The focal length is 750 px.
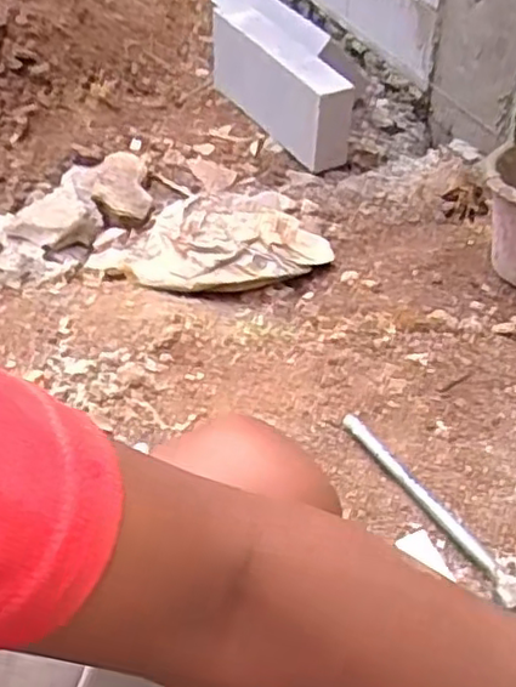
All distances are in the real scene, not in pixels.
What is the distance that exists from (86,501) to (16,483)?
23 mm

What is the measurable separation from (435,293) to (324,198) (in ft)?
1.746

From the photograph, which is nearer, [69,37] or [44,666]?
[44,666]

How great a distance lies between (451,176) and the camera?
1.685m

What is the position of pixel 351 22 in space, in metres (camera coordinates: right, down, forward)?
(0.267, -0.870, 2.163)

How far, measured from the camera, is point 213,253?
4.691 feet

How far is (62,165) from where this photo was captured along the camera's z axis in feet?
5.741

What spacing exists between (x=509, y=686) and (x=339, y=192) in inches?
64.35

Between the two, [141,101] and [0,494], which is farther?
[141,101]

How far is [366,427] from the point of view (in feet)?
3.134

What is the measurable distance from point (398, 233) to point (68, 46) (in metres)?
0.915

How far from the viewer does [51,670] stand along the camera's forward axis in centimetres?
37.5

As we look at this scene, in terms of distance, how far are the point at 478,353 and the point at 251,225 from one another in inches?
22.88

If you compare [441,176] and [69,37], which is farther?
[69,37]

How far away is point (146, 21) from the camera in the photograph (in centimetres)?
231.6

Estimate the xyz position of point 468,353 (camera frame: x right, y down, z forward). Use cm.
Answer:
(34.1, 1.7, 118.6)

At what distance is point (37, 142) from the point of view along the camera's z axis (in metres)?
1.801

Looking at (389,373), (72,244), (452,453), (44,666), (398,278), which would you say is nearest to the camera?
(44,666)

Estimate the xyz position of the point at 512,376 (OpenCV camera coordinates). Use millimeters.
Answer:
(398, 51, 1129)

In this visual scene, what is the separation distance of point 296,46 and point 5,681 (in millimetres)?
1755

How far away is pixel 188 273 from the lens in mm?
1418

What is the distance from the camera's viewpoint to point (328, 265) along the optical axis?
155.1 centimetres

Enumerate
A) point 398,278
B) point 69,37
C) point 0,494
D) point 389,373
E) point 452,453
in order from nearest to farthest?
point 0,494 → point 452,453 → point 389,373 → point 398,278 → point 69,37
